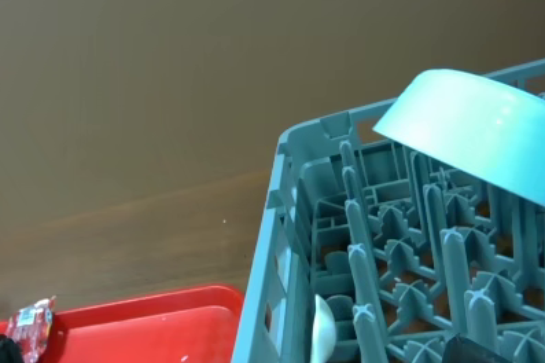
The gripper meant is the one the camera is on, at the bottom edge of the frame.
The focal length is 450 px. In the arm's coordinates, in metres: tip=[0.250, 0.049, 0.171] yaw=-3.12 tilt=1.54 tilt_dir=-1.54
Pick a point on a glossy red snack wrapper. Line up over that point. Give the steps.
Glossy red snack wrapper: at (30, 323)
Spot straight below the gripper: below the image
Offset right in the image: about -0.271 m
Offset up in the image: about 0.277 m
Image right, in the arm's axes = (cos(yaw), sin(yaw)) = (cos(-3.12), sin(-3.12)) = (-1.000, -0.022)
Image up, in the arm's axes = (-sin(yaw), cos(yaw)) = (0.022, -1.000)
Move = offset right * image right + offset up * image up = -0.271 * (-1.000, -0.022) + 0.277 * (0.022, -1.000) = (0.277, -0.271) m
Goal = tip + move = (0.250, 0.049) + (0.277, -0.271) = (0.527, -0.222) m
Length of the move = sqrt(0.277^2 + (-0.271)^2) = 0.388 m
Lined up already (within 0.02 m)? 0.388 >= 0.02, so no
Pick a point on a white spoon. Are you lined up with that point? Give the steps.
White spoon: at (323, 319)
Spot straight below the gripper: below the image
Offset right in the image: about 0.015 m
Offset up in the image: about 0.162 m
Image right, in the arm's axes = (cos(yaw), sin(yaw)) = (cos(-3.12), sin(-3.12)) = (-1.000, -0.022)
Image up, in the arm's axes = (-sin(yaw), cos(yaw)) = (0.022, -1.000)
Move = offset right * image right + offset up * image up = 0.015 * (-1.000, -0.022) + 0.162 * (0.022, -1.000) = (-0.011, -0.162) m
Goal = tip + move = (0.250, 0.049) + (-0.011, -0.162) = (0.239, -0.113) m
Length of the move = sqrt((-0.011)^2 + (-0.162)^2) = 0.162 m
Lined up (within 0.02 m)? 0.162 >= 0.02, so no
